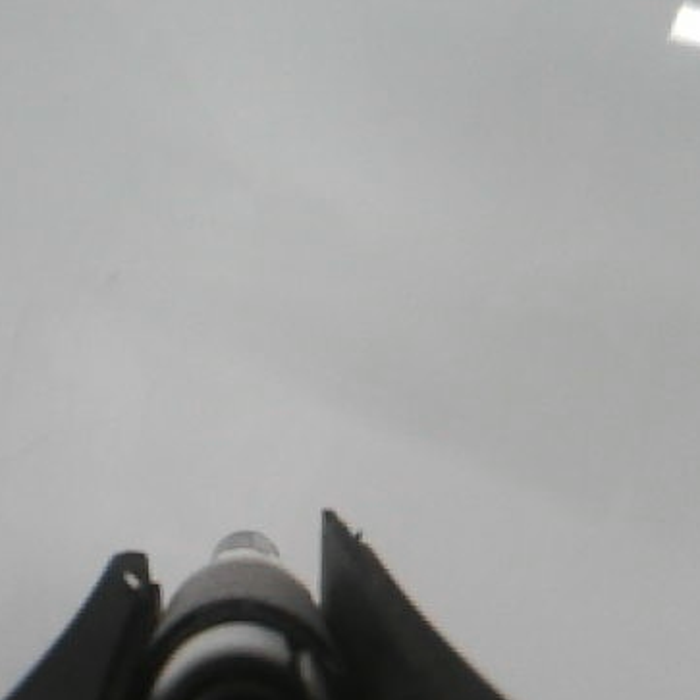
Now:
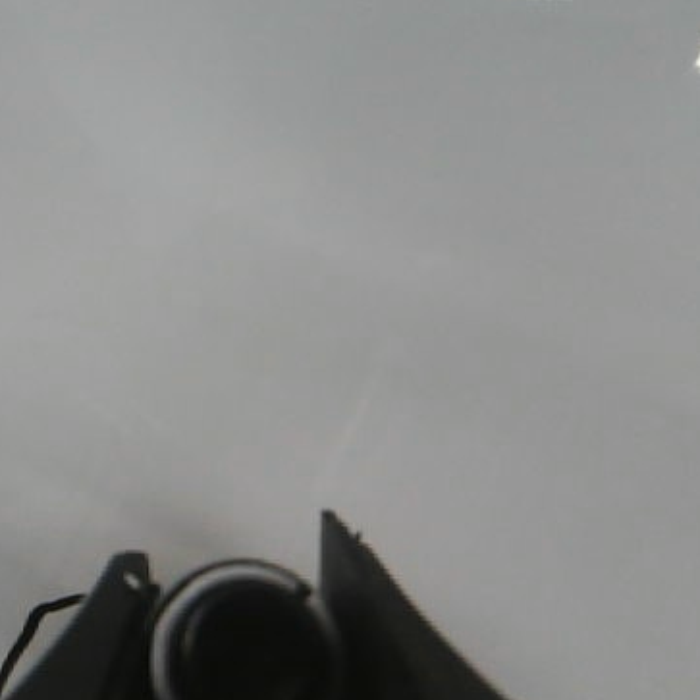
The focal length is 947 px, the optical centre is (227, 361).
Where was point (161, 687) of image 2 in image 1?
on the gripper
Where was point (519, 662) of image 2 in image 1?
out of view
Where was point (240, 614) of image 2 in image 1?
on the gripper
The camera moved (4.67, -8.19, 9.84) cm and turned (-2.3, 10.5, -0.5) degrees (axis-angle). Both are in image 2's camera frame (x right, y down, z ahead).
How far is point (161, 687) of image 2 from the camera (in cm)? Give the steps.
In image 1: it moves with the camera, so can't triangulate
Depth ~ 8.2 cm
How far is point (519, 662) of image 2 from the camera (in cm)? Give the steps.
In image 1: out of view, so can't triangulate
Depth ~ 20.3 cm
